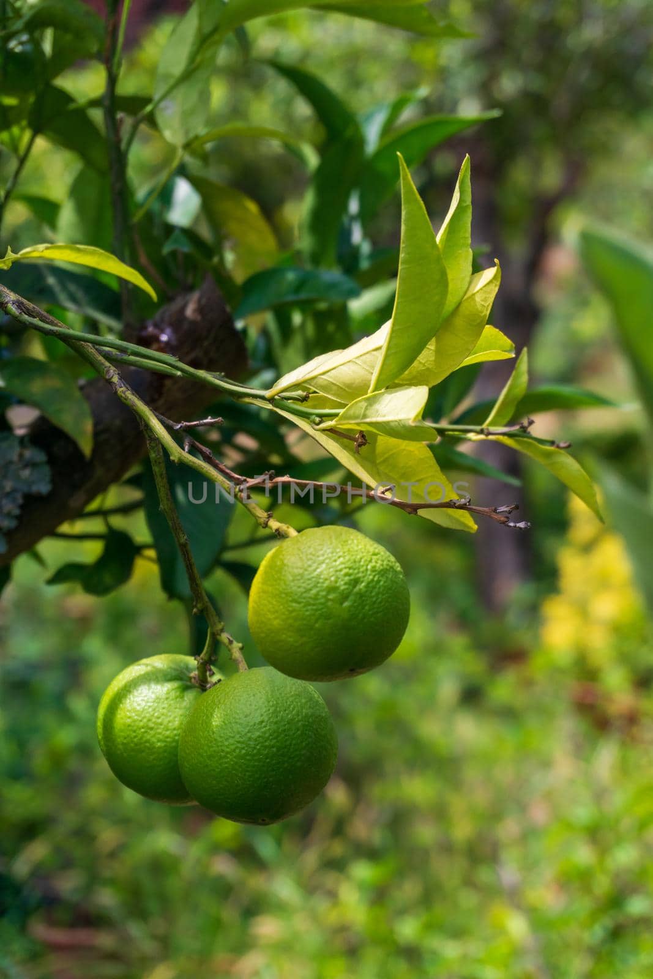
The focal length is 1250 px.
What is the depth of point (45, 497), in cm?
67.6
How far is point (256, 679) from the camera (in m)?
0.54
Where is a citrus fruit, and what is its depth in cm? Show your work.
Pixel: (329, 605)
Opposite edges: (251, 629), (406, 580)
Size in pixels = √((406 - 251)² + (629 - 580)²) = 163 px
Physical size ≈ 6.7 cm
Depth = focal length · physical size / size in pixels = 1250 · 6.7 / 163 = 51.4 cm
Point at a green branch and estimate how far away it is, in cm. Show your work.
Pixel: (192, 570)
Opposite edges: (145, 427), (241, 670)
Size in pixels = √((241 - 145)² + (670 - 427)²) = 261 px
Physical size ≈ 10.9 cm
Depth = focal length · physical size / size in pixels = 1250 · 10.9 / 261 = 52.2 cm
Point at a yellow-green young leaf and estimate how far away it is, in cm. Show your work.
Pixel: (412, 290)
Opposite edges: (395, 380), (402, 159)
Size in pixels = √((402 - 395)² + (380 - 159)²) = 221 px
Physical size ≈ 8.7 cm
Depth = focal length · physical size / size in pixels = 1250 · 8.7 / 221 = 49.2 cm
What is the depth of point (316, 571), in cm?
51.6
